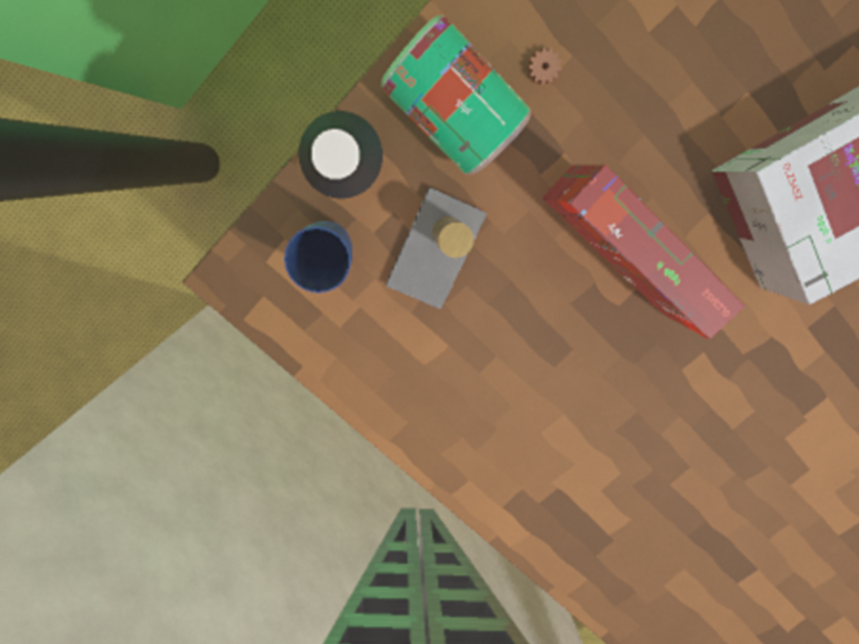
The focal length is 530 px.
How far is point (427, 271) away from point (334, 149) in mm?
202

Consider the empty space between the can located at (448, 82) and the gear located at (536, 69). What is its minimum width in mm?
33

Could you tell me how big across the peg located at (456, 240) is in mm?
30

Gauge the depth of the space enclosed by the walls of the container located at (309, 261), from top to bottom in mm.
81

